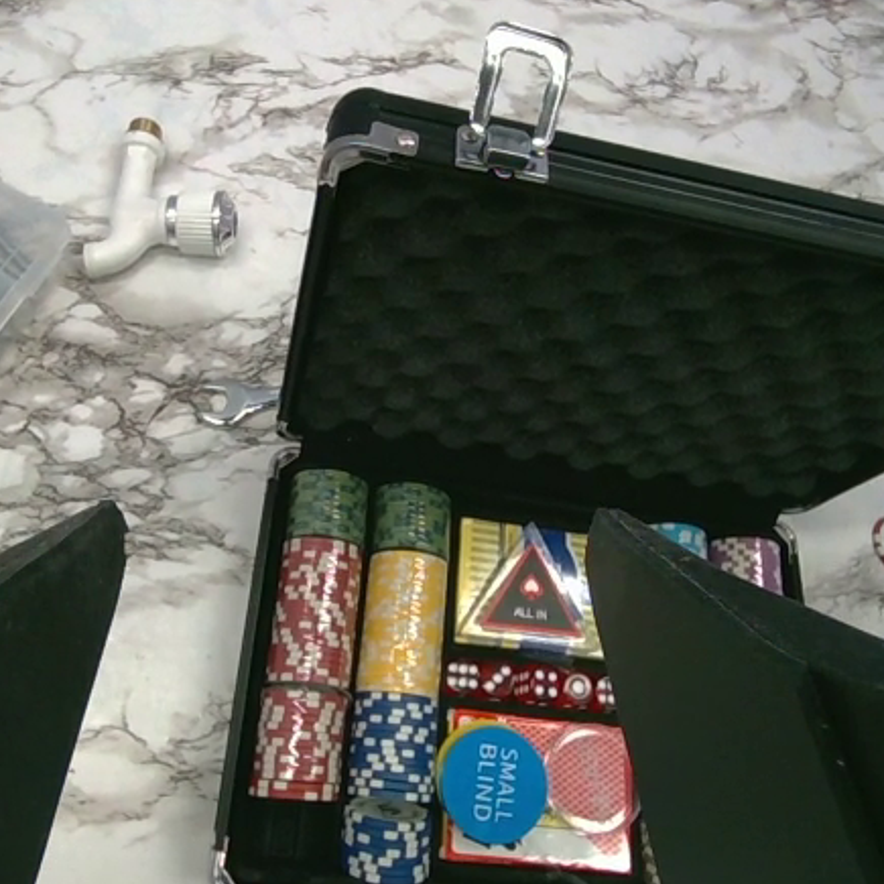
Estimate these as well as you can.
- How far apart are the fingertips and the white pipe fitting at (190, 222)?
- About 35.2 centimetres.
- Where does the blue disc at (492, 775) sit, left or right, with respect to the gripper?
- Right.
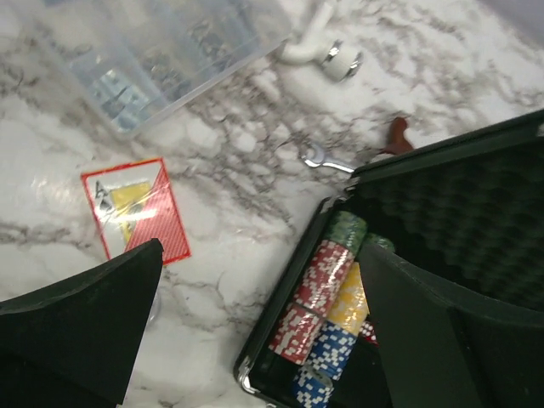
- How far apart are the fingertips and the yellow disc at (348, 314)?
- About 21.2 centimetres.
- Where does the small wrench at (320, 159) sit, left or right, with respect to the gripper?
- Right.
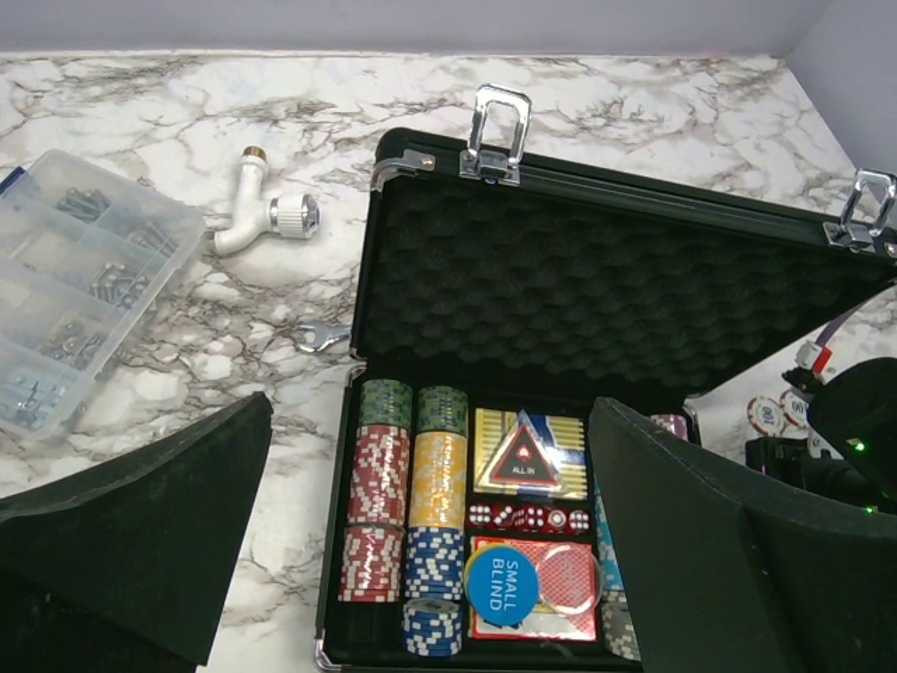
- How far apart are the fingertips and the white plastic fitting at (288, 216)?
- About 36.6 centimetres.
- Where does the blue disc at (502, 581) sit, left or right, with respect to the gripper?
- Right.
